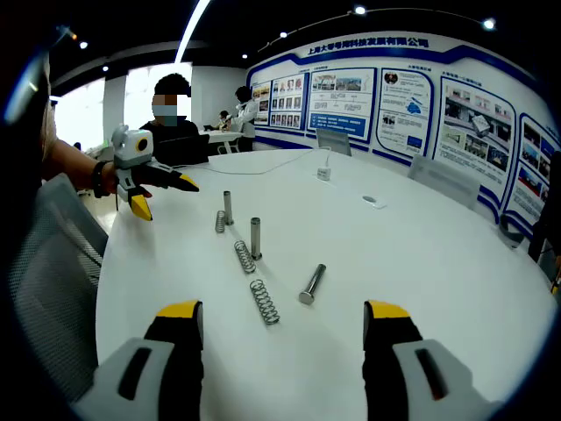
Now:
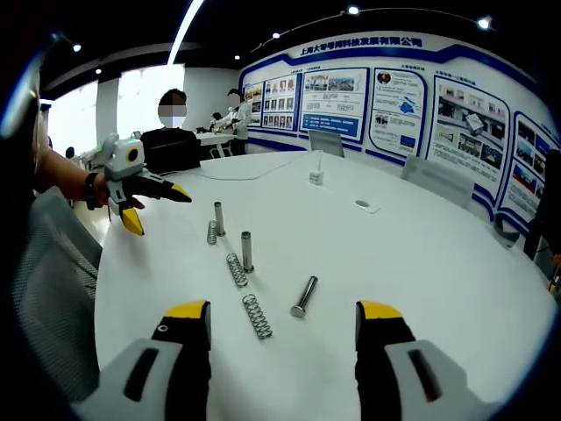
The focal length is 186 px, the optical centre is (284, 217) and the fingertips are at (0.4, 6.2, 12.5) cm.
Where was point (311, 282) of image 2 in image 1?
[319, 270]
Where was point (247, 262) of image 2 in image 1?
[255, 250]
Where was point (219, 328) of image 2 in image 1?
[224, 315]
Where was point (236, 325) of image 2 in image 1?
[242, 311]
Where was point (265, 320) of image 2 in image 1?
[272, 305]
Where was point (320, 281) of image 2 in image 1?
[327, 270]
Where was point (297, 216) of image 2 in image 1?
[305, 208]
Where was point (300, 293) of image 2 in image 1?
[308, 280]
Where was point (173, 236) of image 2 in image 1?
[181, 224]
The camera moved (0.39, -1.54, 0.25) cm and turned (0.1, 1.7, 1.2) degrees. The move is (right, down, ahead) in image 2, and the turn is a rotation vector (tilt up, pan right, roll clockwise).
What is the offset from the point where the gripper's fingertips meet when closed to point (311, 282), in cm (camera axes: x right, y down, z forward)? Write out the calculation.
In image 1: (319, 270)
Lens distortion: too large to triangulate
Depth by eye ≈ 21.2 cm
Right of the camera ≈ 3.3 cm
Down from the camera ≈ 7.8 cm
Offset = (right, down, depth) − fingertips = (3.3, 7.8, 21.2) − (0.4, 6.2, 12.5) = (2.9, 1.6, 8.7) cm
Is that point where the fingertips would close? no
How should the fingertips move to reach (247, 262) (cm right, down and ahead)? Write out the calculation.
In image 1: (255, 250)
Lens distortion: too large to triangulate
Depth by eye ≈ 22.7 cm
Right of the camera ≈ -4.6 cm
Down from the camera ≈ 5.7 cm
Offset = (right, down, depth) − fingertips = (-4.6, 5.7, 22.7) − (0.4, 6.2, 12.5) = (-5.0, -0.5, 10.2) cm
Is that point where the fingertips would close? no
